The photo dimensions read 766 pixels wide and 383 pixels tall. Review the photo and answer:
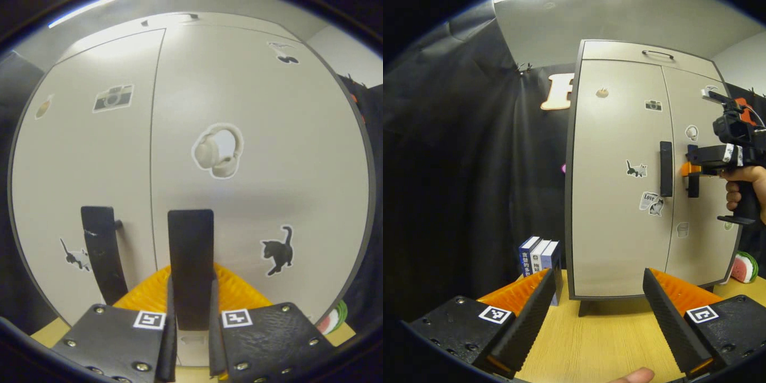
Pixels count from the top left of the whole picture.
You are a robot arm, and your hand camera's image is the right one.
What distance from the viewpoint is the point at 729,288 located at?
404mm

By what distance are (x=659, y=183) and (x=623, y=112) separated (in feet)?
0.728

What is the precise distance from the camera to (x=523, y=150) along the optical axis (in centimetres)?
87.1

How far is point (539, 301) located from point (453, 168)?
564 mm

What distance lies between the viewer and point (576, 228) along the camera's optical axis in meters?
0.423

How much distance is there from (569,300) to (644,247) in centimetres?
40.2

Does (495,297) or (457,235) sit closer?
(495,297)

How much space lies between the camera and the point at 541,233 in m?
0.881

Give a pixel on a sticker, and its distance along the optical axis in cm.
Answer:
(649, 200), 40.0 cm

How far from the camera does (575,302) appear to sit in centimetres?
55.3

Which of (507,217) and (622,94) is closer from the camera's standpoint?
(622,94)

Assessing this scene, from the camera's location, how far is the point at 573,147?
0.411 meters

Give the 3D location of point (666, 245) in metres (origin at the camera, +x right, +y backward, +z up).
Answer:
(0.237, -0.405, -0.164)

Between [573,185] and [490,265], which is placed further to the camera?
[490,265]

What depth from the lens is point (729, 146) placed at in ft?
0.615

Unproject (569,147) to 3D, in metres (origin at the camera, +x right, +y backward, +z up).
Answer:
(-0.014, -0.410, 0.118)

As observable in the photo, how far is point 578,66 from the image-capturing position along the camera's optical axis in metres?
0.403

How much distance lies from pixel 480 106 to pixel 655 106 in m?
0.629
